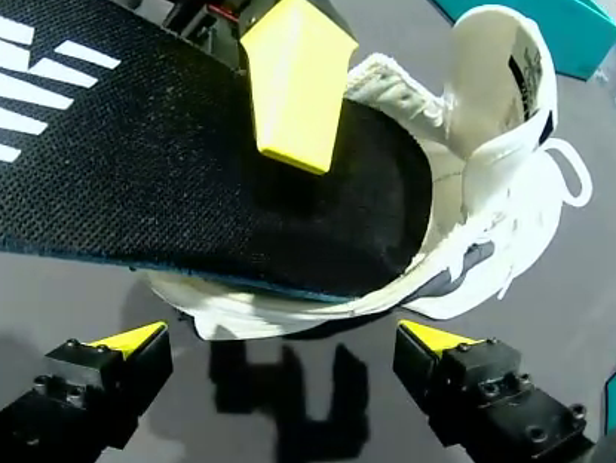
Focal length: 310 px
- Now find how far the spot at x=70, y=319 is from the spot at x=169, y=184. (in metres)
- Roughly 0.199 m
- From where this photo was taken, how far away is the spot at x=70, y=319? (in metres)
- Roughly 0.177 m
- What's the z-distance of the spot at x=169, y=184 from the camera? (in metres)
- Roughly 0.062 m
- Say the depth of the spot at x=278, y=82. (in metres)
- Roughly 0.063 m
- What's the distance from my viewpoint to the spot at x=218, y=89? (in metres)
- Roughly 0.071 m
- What's the z-distance of the spot at x=164, y=195 from the camera? (in metres)
- Roughly 0.061 m
- What's the spatial distance between the spot at x=164, y=195 and the spot at x=218, y=89? (in metres)
- Roughly 0.031 m
- So how far away from us is the spot at x=251, y=432 in this picture? (in metres)
- Roughly 0.164 m
